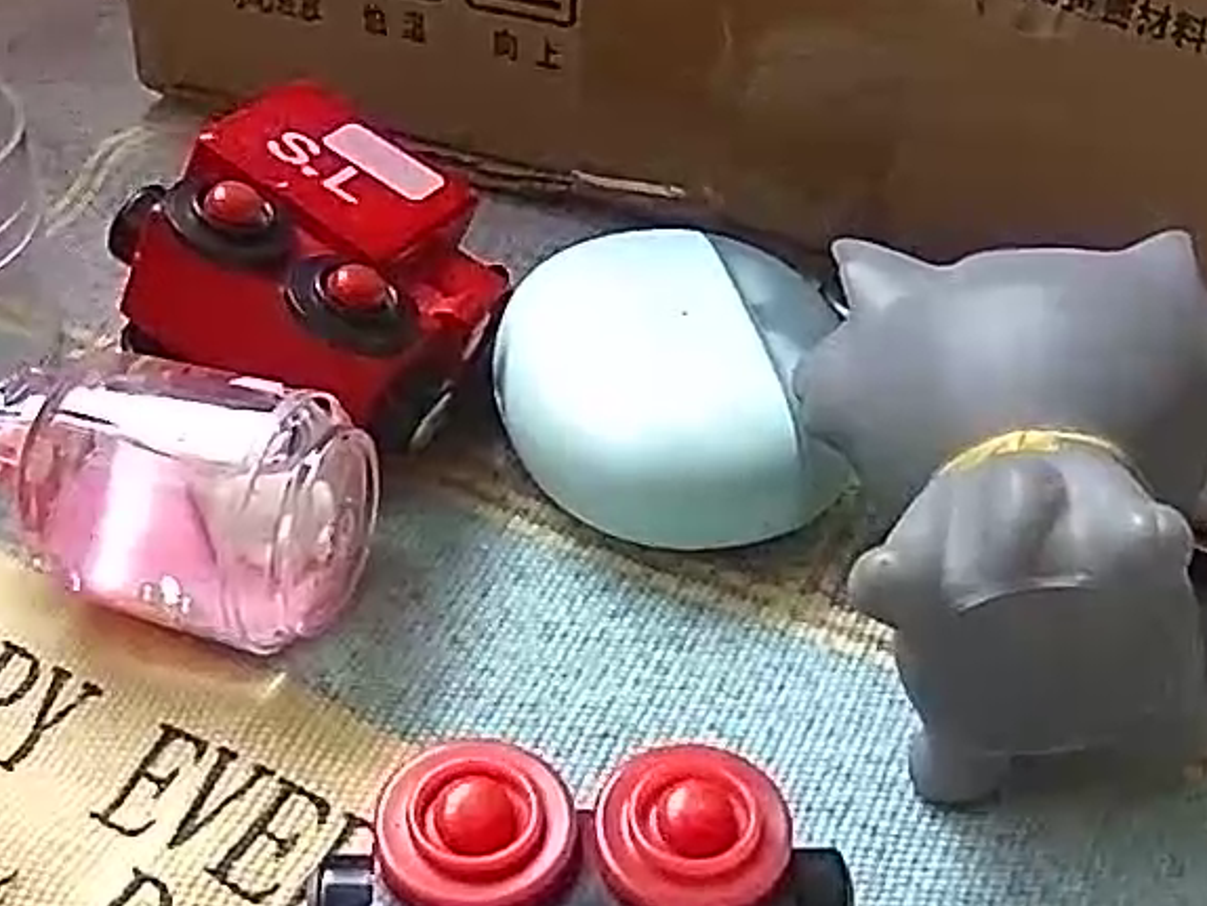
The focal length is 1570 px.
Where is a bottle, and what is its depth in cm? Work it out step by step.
Position in the image: (211, 505)
Edges: (135, 615), (196, 366)
Size in pixels = √((196 - 135)² + (615 - 366)²) = 256 px
Actual size ≈ 3.2 cm
Distance = focal length × actual size / size in pixels = 1570 × 3.2 / 256 = 19.6 cm
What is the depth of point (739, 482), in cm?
19.9
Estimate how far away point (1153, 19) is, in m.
0.20
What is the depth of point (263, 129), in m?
0.21
